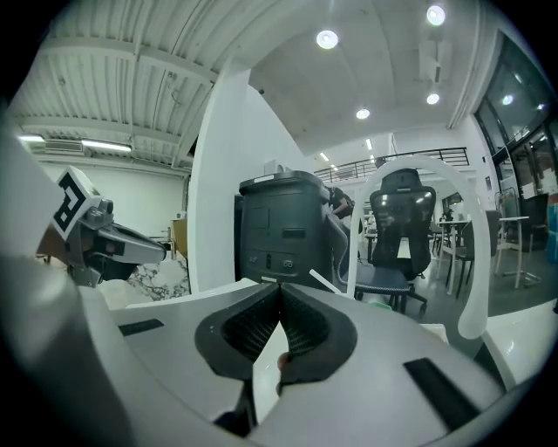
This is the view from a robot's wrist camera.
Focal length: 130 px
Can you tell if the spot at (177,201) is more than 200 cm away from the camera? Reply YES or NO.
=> YES
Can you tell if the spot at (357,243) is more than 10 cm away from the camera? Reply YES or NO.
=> YES
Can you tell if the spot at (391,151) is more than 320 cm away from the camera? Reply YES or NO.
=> YES
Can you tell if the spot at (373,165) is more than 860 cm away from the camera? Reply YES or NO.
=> NO
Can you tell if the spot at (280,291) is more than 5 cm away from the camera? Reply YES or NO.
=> YES
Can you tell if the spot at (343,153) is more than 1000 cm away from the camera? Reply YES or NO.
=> NO
